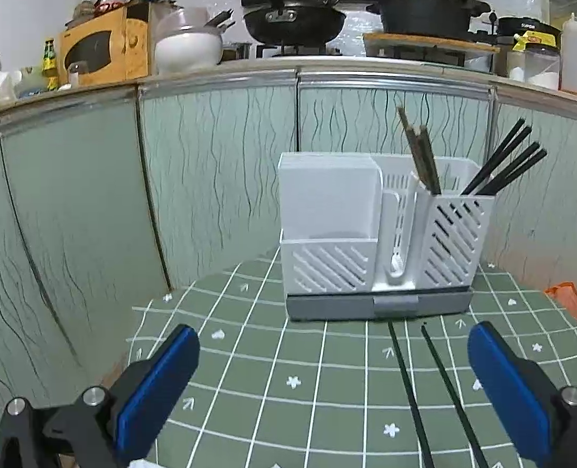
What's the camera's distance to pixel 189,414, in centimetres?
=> Around 26.9 cm.
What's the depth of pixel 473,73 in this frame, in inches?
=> The camera is 22.7 in from pixel 473,73.
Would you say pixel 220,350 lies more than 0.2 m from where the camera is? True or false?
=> true
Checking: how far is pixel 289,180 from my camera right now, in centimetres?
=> 33.7 cm or so.
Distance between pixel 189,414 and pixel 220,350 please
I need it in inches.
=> ~3.6 in
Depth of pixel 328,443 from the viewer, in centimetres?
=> The depth is 24.0 cm.
